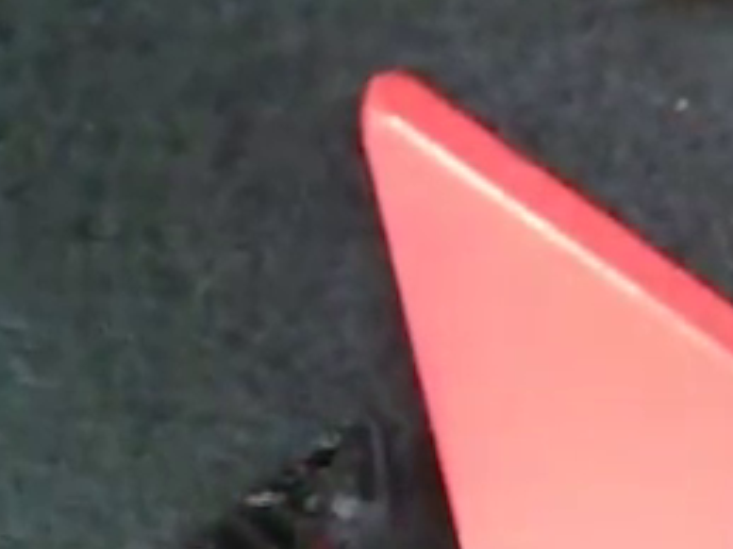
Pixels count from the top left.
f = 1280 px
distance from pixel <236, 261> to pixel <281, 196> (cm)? Somewhere around 0.8 centimeters.
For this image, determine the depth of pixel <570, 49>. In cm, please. Somewhere near 10.0 centimeters.
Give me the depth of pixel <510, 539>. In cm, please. I'd estimate 12.0 centimeters.
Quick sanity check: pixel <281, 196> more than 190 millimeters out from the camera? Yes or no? No
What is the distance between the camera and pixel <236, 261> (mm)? Roughly 117 millimeters from the viewpoint.
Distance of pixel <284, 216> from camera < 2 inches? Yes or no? No
